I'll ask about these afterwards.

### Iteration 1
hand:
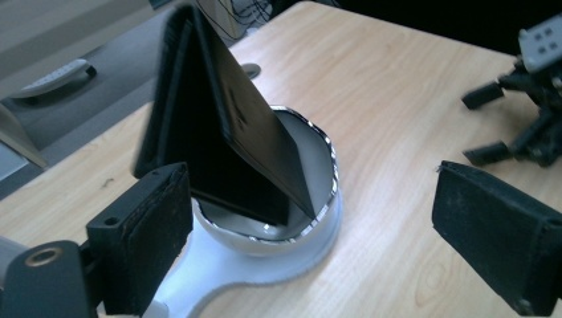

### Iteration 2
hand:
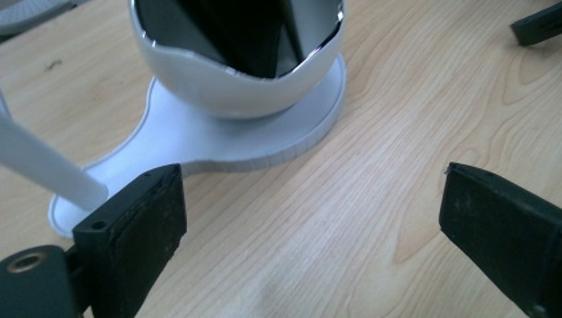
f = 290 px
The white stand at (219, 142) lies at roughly 211 mm from the camera.
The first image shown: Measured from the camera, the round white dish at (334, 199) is 244 mm away.
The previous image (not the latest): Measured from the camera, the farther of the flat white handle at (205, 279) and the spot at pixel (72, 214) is the spot at pixel (72, 214).
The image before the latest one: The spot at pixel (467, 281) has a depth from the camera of 254 mm.
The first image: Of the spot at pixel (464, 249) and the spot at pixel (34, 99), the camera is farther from the spot at pixel (34, 99).
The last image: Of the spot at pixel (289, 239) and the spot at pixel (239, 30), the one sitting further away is the spot at pixel (239, 30).
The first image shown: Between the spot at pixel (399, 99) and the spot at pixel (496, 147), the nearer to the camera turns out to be the spot at pixel (496, 147).
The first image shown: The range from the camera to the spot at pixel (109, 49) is 1722 mm.
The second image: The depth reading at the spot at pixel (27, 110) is 272 mm.
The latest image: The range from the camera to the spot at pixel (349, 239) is 176 mm.
